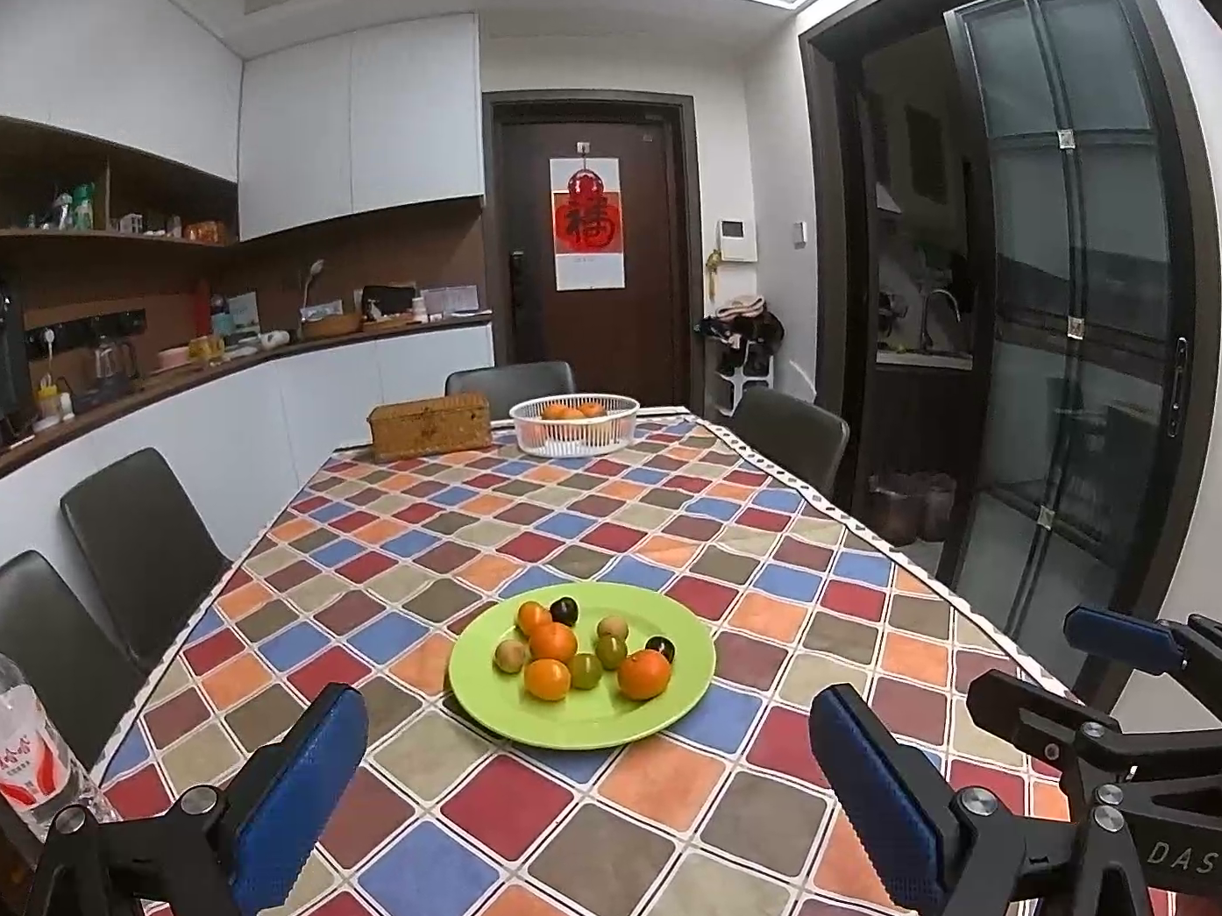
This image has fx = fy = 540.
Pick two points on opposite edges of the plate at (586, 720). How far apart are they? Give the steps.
True span: about 21.7 cm
Edges: (449, 666), (714, 666)
Apparent span = 714 - 449 = 265 px
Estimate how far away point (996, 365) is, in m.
1.133
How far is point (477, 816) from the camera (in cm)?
31.3
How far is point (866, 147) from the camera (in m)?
1.486
